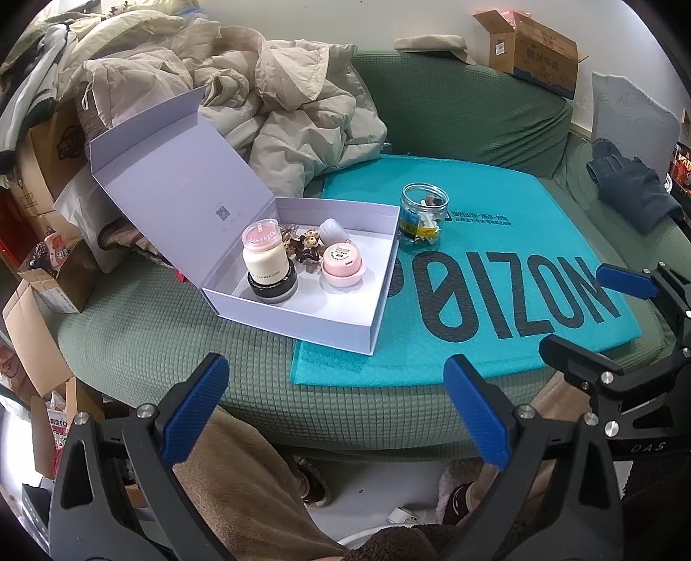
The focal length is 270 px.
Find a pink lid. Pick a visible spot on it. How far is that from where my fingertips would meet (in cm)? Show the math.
Where the fingertips would meet: at (337, 345), depth ≈ 13.1 cm
Pink lid: at (260, 236), depth ≈ 30.5 cm
Forward = object depth - fingertip depth = 30.5 - 13.1 = 17.4 cm
Right of the fingertips ≈ -9.2 cm
Down from the fingertips ≈ -8.2 cm
Straight-line distance = sqrt(forward^2 + right^2 + down^2) = sqrt(17.4^2 + (-9.2)^2 + (-8.2)^2) = 21.3 cm
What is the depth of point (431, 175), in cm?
59.7
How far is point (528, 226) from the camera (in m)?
0.456
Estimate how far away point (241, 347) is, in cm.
30.7
